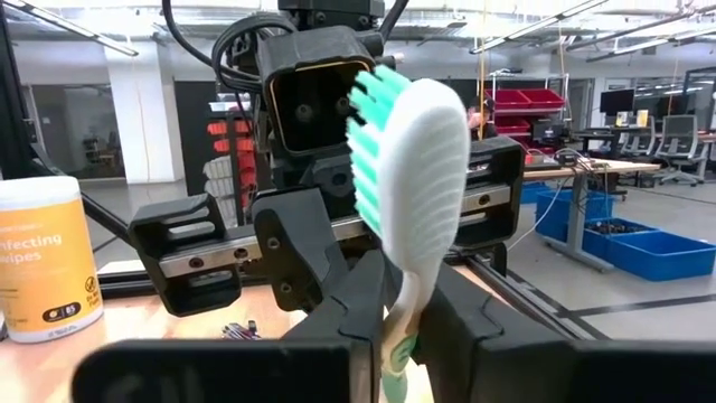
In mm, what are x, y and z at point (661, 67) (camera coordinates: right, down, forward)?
(4308, -1929, 5114)

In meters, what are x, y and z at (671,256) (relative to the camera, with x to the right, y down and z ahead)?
(2.132, 0.370, 2.449)

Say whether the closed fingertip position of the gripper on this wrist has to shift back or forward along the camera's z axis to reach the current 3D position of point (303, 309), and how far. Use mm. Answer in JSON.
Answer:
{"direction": "forward", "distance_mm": 61}

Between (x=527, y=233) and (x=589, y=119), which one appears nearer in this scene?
(x=527, y=233)

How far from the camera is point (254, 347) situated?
35 millimetres

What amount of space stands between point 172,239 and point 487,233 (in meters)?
0.160

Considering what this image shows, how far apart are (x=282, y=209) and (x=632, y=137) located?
20.222 feet

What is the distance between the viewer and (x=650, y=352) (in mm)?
34

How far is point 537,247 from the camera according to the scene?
3.183 metres

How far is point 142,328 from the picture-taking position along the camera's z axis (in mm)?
519

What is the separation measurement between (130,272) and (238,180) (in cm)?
199.7

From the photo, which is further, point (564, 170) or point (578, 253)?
point (578, 253)

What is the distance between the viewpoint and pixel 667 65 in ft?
16.767

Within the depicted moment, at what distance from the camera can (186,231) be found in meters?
0.165

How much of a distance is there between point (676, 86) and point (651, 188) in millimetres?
1538

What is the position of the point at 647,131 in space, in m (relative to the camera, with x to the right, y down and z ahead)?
(3.896, -0.967, 4.857)

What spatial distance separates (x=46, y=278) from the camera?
481 millimetres

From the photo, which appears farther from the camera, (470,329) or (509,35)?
(509,35)

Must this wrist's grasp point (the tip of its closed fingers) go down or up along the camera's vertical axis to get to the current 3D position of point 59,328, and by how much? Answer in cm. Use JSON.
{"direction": "down", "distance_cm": 15.5}

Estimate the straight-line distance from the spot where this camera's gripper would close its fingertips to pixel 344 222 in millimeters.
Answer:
73

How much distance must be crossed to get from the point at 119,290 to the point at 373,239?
614 mm

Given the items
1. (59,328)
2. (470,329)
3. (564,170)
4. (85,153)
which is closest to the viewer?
(470,329)

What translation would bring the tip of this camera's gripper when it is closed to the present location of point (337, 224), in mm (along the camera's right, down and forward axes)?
(-22, -8, 67)

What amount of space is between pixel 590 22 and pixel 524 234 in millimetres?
3630

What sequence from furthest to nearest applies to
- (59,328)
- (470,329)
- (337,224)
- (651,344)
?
1. (59,328)
2. (337,224)
3. (470,329)
4. (651,344)

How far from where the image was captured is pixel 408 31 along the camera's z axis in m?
4.992

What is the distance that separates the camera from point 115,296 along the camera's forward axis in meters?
0.611
